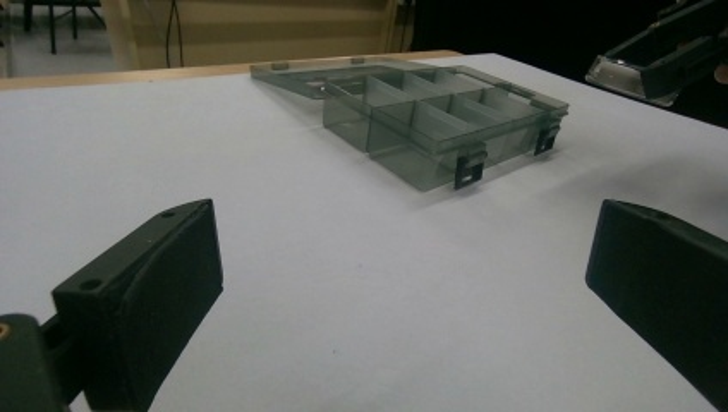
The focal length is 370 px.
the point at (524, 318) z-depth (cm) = 18
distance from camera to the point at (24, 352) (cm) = 5
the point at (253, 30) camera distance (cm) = 153
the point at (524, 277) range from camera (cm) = 21
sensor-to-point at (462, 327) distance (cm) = 17
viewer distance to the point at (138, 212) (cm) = 21
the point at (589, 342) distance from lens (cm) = 18
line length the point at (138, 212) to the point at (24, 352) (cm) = 18
